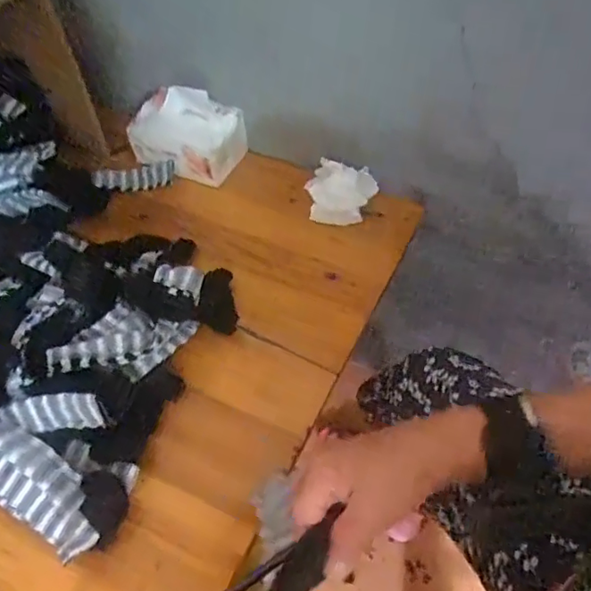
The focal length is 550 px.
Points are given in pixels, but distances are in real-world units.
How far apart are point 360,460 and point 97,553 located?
0.859ft

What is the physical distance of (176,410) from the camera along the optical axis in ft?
1.801

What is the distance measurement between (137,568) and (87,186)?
447mm

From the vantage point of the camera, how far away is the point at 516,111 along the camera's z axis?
1.855 feet

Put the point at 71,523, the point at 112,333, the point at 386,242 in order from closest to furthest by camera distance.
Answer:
the point at 71,523 < the point at 112,333 < the point at 386,242

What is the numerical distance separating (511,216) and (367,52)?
24.7 centimetres

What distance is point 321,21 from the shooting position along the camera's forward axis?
0.562 m

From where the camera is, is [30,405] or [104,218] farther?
[104,218]

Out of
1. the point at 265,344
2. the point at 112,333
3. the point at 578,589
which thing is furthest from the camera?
the point at 265,344

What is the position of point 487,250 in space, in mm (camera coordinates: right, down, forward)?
(245, -57, 706)

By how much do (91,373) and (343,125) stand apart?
0.428 meters

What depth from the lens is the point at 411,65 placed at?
0.560m

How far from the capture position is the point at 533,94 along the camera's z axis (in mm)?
532

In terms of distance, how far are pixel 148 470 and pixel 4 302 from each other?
23.9 cm

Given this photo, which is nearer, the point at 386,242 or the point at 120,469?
the point at 120,469

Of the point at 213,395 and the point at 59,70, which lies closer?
the point at 213,395

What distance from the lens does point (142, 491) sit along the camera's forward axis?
50.4cm

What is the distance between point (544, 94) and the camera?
20.80 inches

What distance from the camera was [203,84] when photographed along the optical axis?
0.744m

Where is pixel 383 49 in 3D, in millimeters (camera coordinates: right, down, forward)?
(88, -246, 555)

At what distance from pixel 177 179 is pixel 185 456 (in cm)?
37.8

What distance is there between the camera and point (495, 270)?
0.726 m

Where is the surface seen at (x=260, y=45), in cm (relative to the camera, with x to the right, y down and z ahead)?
(-4.1, -29.2, 64.6)
